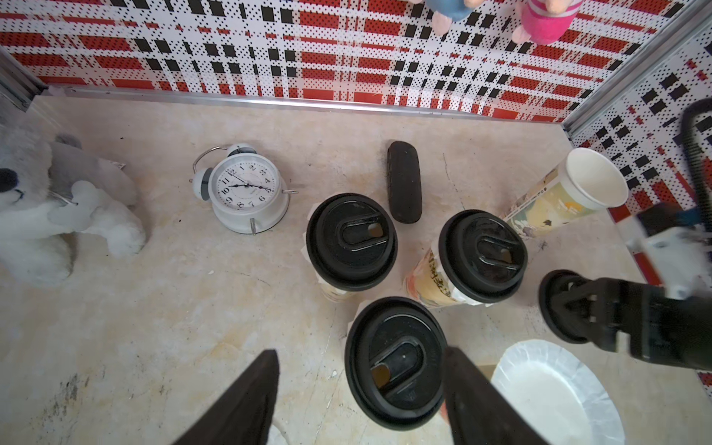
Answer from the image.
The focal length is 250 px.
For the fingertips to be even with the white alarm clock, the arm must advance 29.8 cm.
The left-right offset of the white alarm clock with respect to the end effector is 17.9 cm to the left.
